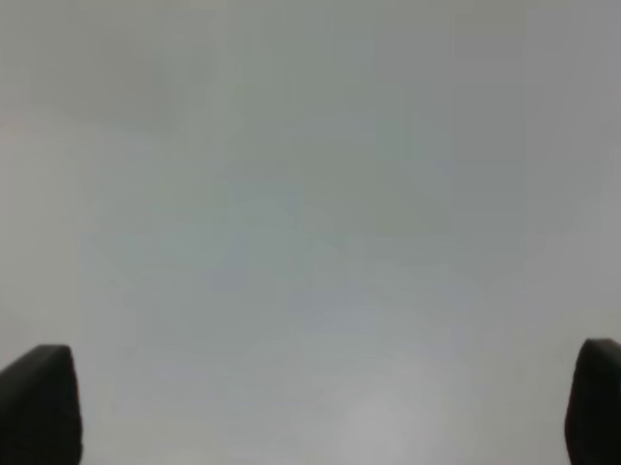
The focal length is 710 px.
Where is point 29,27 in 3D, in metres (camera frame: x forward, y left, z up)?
(0.133, 0.053, 0.039)

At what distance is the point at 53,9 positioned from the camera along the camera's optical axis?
13.2cm

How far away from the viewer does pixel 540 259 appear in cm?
15.5

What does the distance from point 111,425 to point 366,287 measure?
6.5 cm

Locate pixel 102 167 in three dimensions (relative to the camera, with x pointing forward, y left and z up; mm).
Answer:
(142, 42, 13)

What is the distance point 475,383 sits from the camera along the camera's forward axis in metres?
0.164

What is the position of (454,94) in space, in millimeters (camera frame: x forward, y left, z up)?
(142, -29, 28)

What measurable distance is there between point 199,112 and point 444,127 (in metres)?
0.049

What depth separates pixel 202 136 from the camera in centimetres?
14.2

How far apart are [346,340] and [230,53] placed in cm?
6.7

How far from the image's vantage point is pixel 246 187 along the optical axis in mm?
145

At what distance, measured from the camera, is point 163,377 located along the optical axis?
159 mm

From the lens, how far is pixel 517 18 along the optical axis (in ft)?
0.454

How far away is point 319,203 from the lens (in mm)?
148

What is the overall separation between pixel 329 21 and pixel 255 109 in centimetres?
2.2

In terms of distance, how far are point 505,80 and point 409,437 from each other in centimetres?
8.4

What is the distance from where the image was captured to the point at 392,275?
0.154 m

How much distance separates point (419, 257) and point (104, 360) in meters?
0.072
